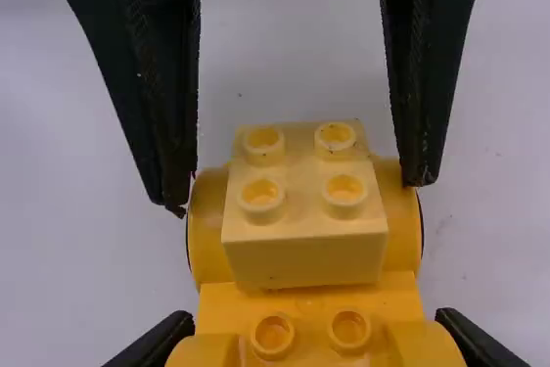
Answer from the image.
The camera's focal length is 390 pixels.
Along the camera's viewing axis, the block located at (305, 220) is 0.078 meters out.
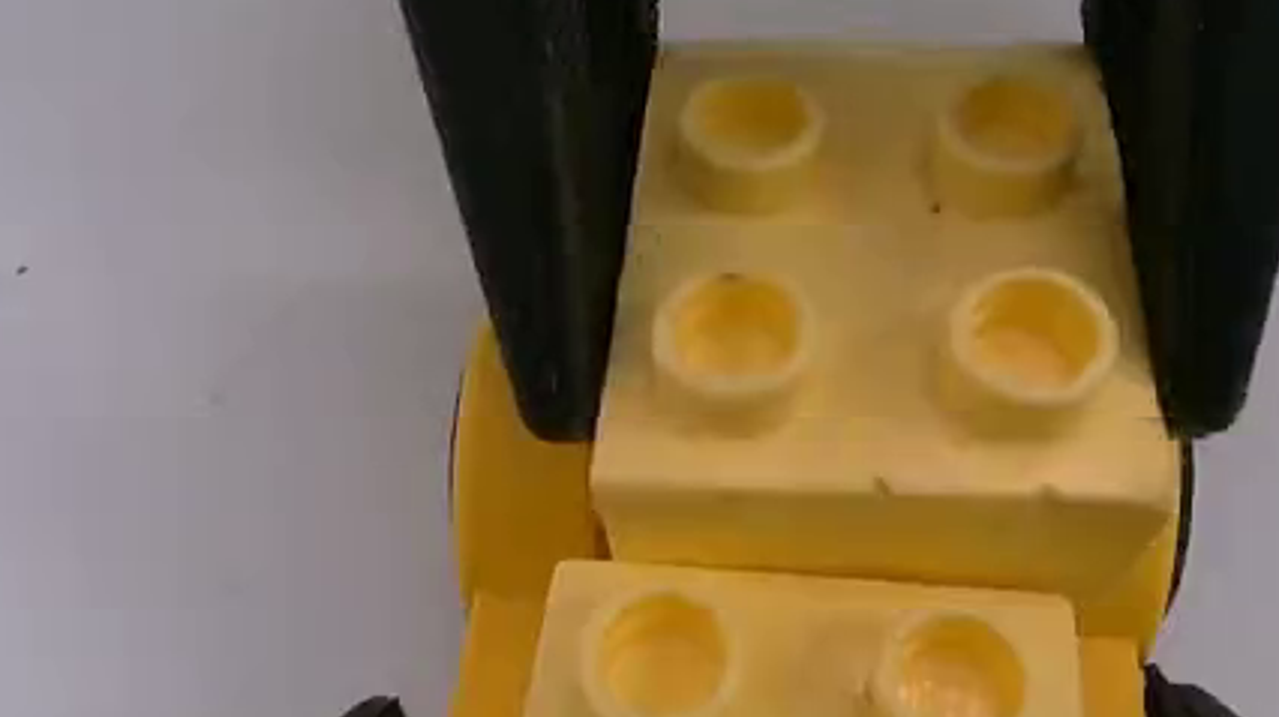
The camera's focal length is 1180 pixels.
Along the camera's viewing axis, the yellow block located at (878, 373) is 0.071 meters out.
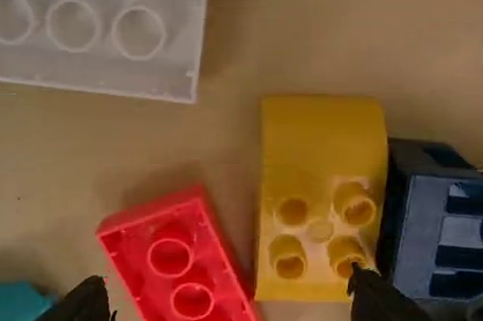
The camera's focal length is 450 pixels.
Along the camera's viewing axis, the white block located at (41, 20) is 0.110 meters out.
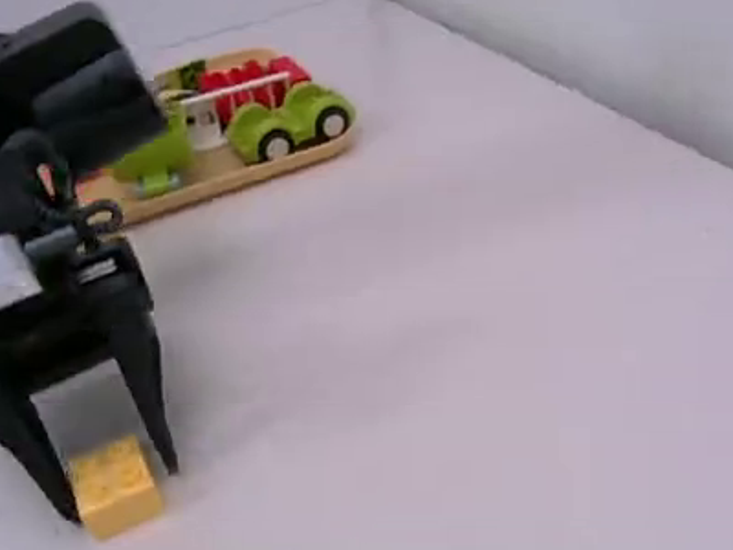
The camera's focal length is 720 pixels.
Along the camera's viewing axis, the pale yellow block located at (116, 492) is 0.306 meters out.
